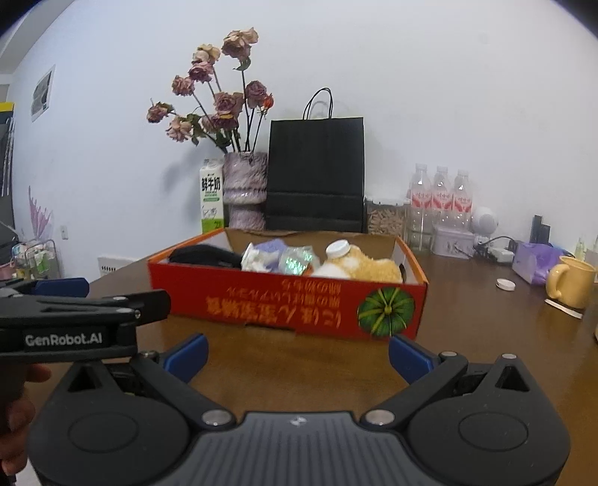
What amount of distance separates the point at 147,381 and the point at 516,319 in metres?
0.444

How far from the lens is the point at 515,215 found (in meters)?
0.653

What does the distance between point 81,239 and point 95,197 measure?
0.303 m

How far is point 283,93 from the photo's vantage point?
729 millimetres

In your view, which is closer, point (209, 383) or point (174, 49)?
point (209, 383)

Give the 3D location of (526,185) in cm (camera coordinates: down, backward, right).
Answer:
(-26.0, -61.2, 69.6)

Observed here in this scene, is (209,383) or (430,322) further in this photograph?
(430,322)

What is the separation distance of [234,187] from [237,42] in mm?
399

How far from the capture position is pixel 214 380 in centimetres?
23.0

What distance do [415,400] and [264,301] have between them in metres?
0.245

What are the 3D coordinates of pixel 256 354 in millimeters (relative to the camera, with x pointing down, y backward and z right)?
(85, -269, -44)

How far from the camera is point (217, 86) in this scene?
0.764m

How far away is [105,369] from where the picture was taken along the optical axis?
0.066m

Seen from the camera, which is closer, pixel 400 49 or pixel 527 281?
pixel 527 281

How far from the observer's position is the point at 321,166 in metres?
0.675

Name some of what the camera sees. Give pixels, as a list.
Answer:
- yellow mug (570, 282)

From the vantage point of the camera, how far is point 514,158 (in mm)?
601

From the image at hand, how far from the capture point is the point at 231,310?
1.022 feet
